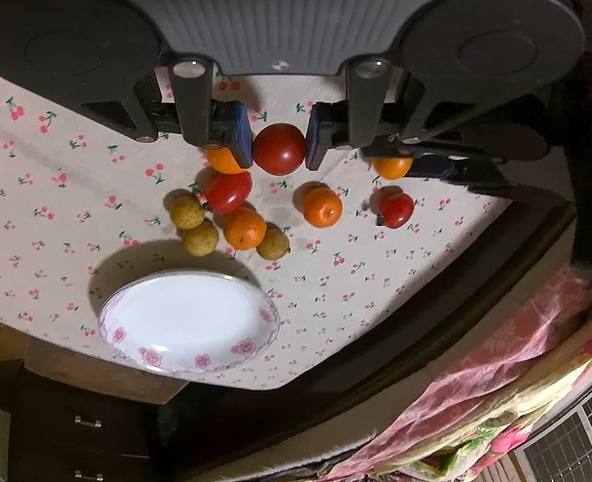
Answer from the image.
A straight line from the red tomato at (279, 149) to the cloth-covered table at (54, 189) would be 18.7 centimeters long.
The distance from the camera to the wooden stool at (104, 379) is 39.9 centimeters.
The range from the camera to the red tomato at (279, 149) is 13.0 centimeters.
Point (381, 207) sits 27.9 centimeters from the camera.
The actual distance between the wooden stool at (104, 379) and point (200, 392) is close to 45.2 centimeters.
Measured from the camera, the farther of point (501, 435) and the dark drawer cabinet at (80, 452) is the dark drawer cabinet at (80, 452).
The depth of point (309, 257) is 30.9 centimeters.
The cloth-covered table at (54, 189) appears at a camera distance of 18.4 centimeters.
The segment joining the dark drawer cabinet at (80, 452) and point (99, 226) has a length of 94.7 centimeters.
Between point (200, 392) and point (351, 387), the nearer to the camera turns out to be point (351, 387).
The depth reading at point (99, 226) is 21.9 centimeters.
